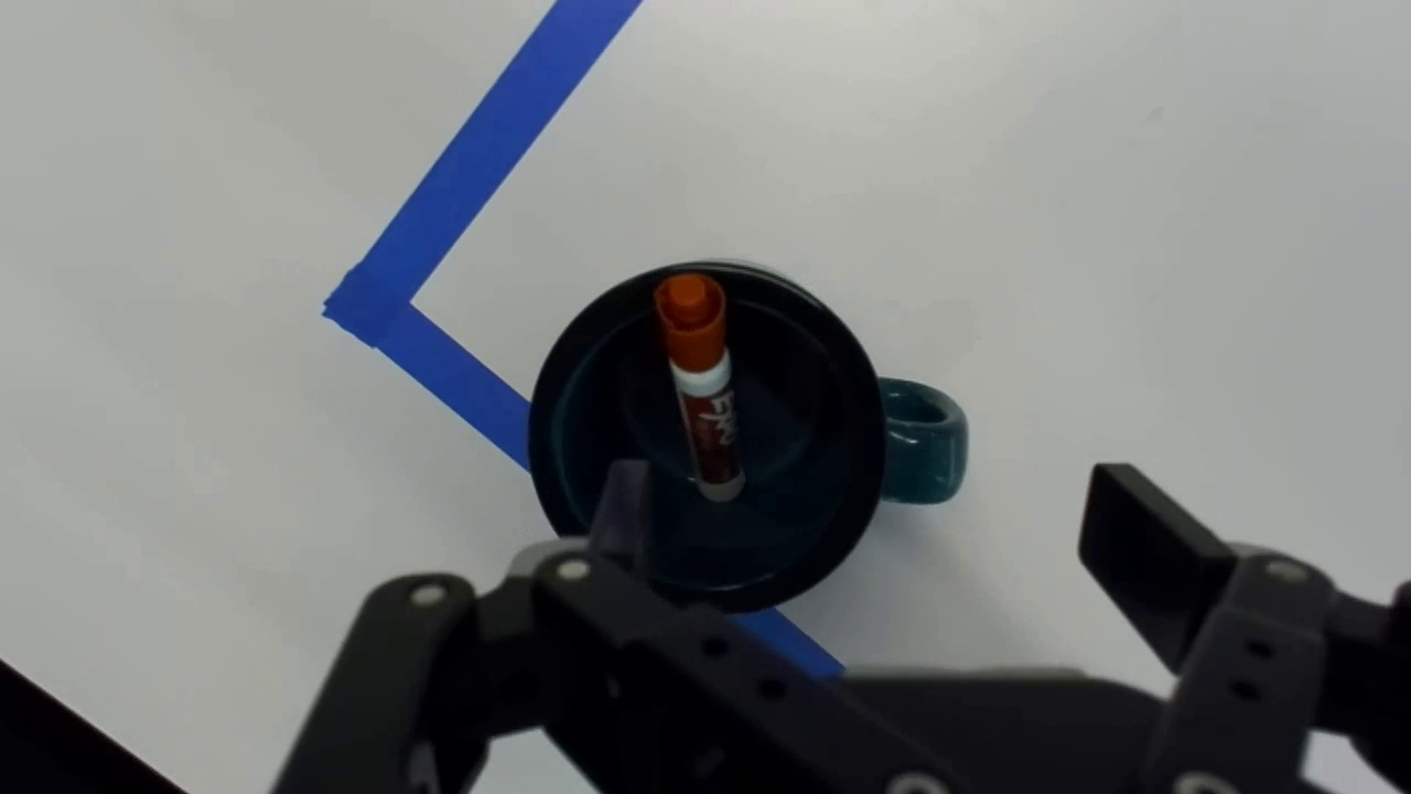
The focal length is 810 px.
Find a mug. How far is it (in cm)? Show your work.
Position in the image: (854, 437)
Edges: (567, 327), (855, 541)
Apparent span = √((855 − 567)² + (541 − 327)²) = 359 px
True span ≈ 9.9 cm
Depth = focal length × true span / apparent span = 810 × 9.9 / 359 = 22.3 cm
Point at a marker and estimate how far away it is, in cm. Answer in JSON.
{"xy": [688, 296], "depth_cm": 20.2}
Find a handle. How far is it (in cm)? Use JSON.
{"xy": [928, 431], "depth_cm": 24.0}
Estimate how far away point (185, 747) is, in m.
0.39
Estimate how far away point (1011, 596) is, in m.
0.33
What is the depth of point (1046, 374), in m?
0.31
